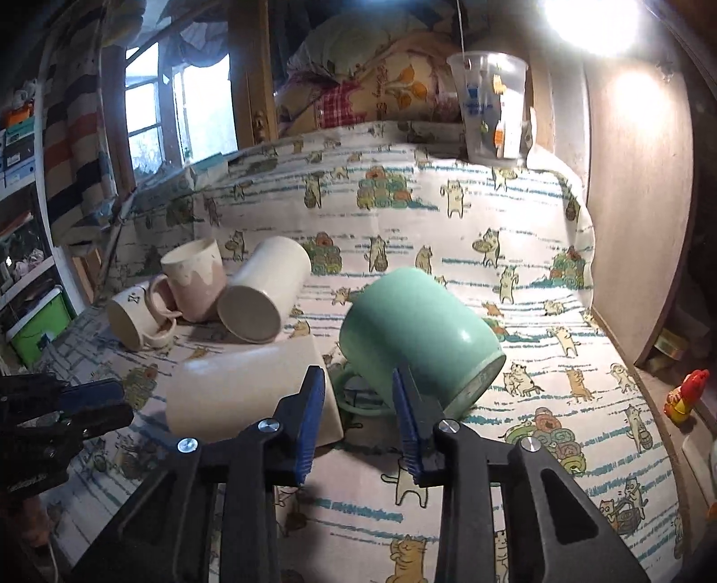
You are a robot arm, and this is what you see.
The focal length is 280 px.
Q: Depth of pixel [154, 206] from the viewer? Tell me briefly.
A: Somewhere near 0.429 m.
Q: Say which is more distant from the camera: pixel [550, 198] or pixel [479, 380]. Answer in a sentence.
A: Pixel [550, 198] is further.
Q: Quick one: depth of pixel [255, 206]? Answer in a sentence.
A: It's about 0.393 m away.
